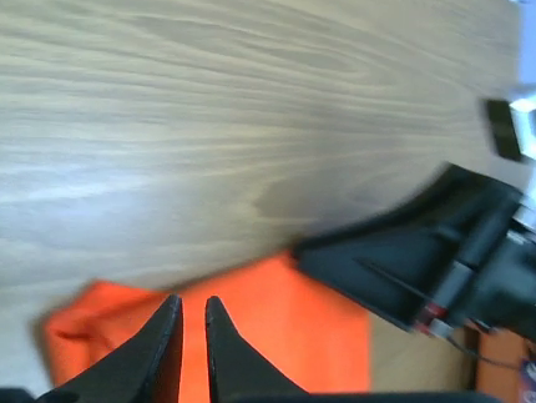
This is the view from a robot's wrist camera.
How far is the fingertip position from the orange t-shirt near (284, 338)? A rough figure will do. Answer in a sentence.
I estimate 7 inches.

